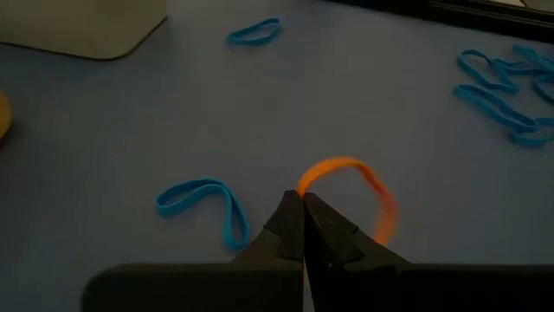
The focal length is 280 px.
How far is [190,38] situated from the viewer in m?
0.293

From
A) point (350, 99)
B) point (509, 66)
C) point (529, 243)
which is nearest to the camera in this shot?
point (529, 243)

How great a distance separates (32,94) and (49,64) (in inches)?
1.69

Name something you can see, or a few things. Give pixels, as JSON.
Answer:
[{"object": "orange rubber band", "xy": [351, 185]}]

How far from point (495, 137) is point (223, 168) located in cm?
22.7

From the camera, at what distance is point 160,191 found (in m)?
0.169

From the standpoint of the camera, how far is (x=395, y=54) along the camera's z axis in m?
0.316

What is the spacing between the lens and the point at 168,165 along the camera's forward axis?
183mm

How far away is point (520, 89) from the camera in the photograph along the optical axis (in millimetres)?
288

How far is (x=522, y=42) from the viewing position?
0.371 meters

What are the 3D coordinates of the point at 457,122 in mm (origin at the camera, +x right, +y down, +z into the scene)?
(156, -32, 244)

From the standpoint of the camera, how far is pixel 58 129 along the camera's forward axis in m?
0.194

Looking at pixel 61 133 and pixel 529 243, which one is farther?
pixel 61 133

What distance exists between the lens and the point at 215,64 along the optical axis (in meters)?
0.265

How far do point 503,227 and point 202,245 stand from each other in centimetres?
18.6

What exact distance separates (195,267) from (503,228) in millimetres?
210

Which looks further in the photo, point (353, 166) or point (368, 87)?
point (368, 87)

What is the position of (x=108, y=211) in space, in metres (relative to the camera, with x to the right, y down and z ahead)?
(-0.097, 0.030, 0.157)
